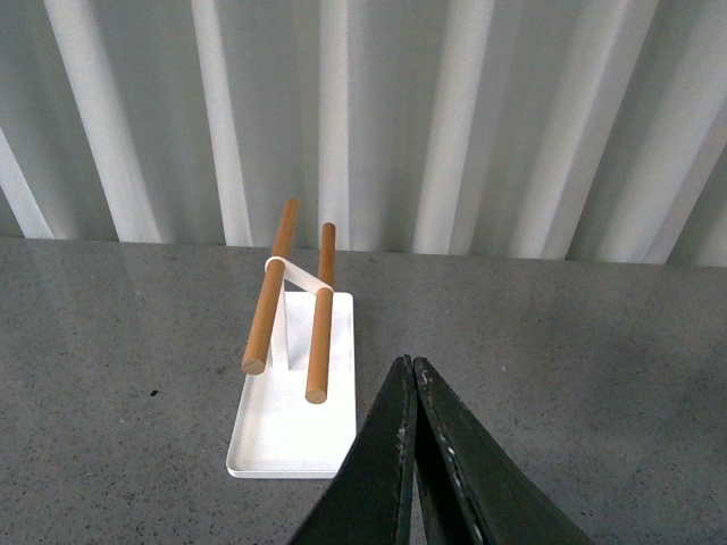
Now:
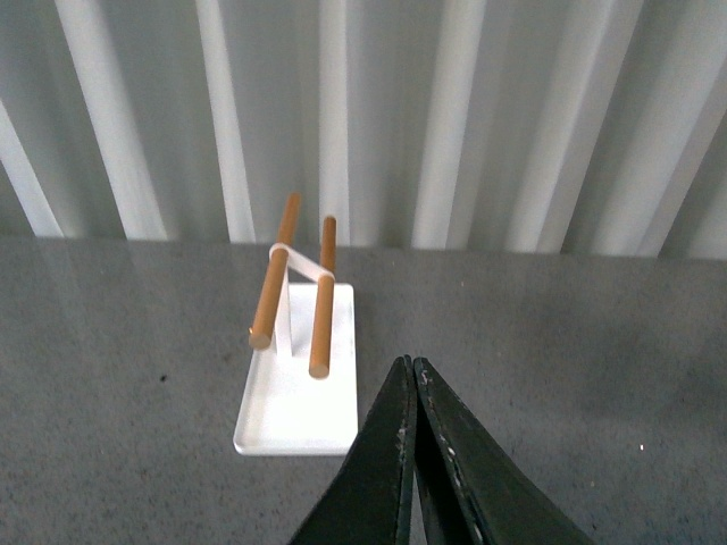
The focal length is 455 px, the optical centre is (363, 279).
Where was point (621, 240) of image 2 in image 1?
[629, 246]
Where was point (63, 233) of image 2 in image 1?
[53, 235]
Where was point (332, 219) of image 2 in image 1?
[331, 226]
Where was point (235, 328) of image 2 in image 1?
[230, 339]
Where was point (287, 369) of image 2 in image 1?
[284, 384]
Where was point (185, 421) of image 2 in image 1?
[176, 440]
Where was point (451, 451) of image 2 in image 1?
on the gripper
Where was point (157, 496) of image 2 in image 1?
[144, 524]
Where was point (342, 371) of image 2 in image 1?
[340, 387]
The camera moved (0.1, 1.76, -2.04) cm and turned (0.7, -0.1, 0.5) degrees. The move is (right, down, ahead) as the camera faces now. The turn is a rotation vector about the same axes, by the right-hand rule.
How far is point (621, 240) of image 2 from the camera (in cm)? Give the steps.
Match in image 1: (629, 246)
Lens distortion: small
With the camera's turn undone = (629, 246) rotated by (-0.7, 0.1, -0.5) degrees = (630, 249)
Disparity in x = 630 - 621 = 9 px, too small to triangulate
Depth by eye: about 71.4 cm
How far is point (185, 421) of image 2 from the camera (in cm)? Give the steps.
Match in image 1: (176, 440)
Lens distortion: small
With the camera's turn undone = (176, 440) rotated by (-0.7, 0.1, -0.5) degrees = (178, 448)
Disparity in y = 448 - 421 = 27 px
Pixels from centre = 448 - 279 = 169 px
Depth = (focal length * move down - pixels from centre * move ahead) / disparity = (455 * 1.76 - 169 * (-2.04)) / 27 = (800.8 - (-344.76)) / 27 = 1145.56 / 27 = 42.4 cm
